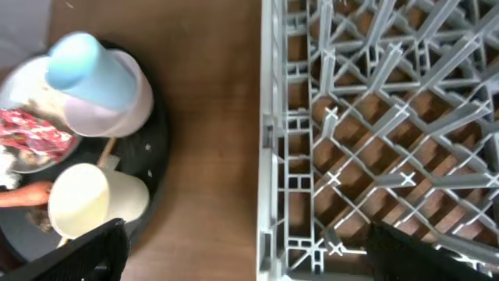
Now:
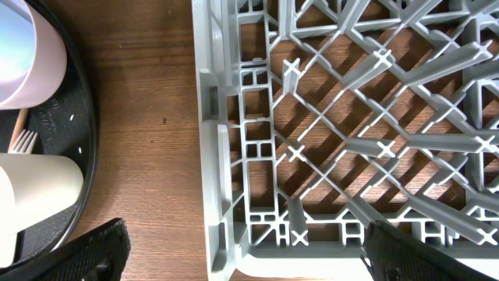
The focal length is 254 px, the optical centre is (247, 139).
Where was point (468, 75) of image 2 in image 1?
[486, 130]
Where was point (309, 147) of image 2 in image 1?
[344, 184]
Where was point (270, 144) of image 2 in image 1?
[309, 178]
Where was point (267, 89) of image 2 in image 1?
[308, 133]
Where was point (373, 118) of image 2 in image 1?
[400, 161]
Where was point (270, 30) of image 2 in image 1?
[312, 88]
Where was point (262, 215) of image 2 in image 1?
[299, 240]
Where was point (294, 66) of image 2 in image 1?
[333, 112]
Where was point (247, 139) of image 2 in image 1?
[290, 172]
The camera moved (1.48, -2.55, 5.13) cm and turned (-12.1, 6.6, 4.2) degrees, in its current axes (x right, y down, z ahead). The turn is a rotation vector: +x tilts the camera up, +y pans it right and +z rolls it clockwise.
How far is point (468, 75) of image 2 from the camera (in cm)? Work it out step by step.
Match in image 1: (486, 130)
Lens distortion: small
Without the rotation = (486, 130) rotated by (12.1, -6.6, -4.2) degrees = (440, 63)
Parallax in x = 440 − 468 = -28 px
Pixels from centre = 440 − 247 = 193 px
Depth = (focal length × move right − pixels from centre × move ahead) ÷ parallax = (254 × 1.48 − 193 × 5.13) ÷ (-28) = (375.92 − 990.09) ÷ (-28) = -614.17 ÷ (-28) = 21.9 cm
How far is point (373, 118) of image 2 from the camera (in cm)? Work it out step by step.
Match in image 1: (400, 161)
Lens distortion: small
Without the rotation = (400, 161) rotated by (12.1, -6.6, -4.2) degrees = (363, 98)
Parallax in y = 98 − 118 = -20 px
Pixels from centre = 98 − 139 = -41 px
Depth = (focal length × move down − pixels from centre × move ahead) ÷ parallax = (254 × (-2.55) − (-41) × 5.13) ÷ (-20) = (-647.7 − (-210.33)) ÷ (-20) = -437.37 ÷ (-20) = 21.9 cm
